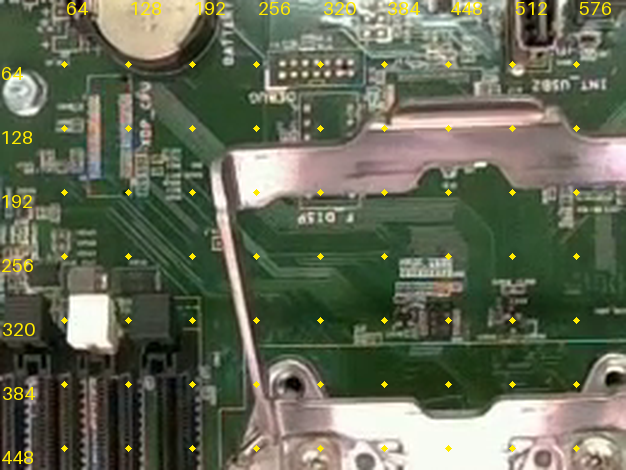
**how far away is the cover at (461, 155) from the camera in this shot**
That's 16.0 centimeters.

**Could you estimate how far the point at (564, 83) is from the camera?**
16.3 centimeters from the camera.

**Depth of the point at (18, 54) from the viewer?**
It's about 17.4 centimeters away.

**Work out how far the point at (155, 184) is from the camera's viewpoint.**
Close to 17.0 centimeters.

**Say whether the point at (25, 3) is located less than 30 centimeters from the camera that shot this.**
Yep.

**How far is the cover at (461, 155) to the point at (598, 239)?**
Roughly 2.8 centimeters in a straight line.

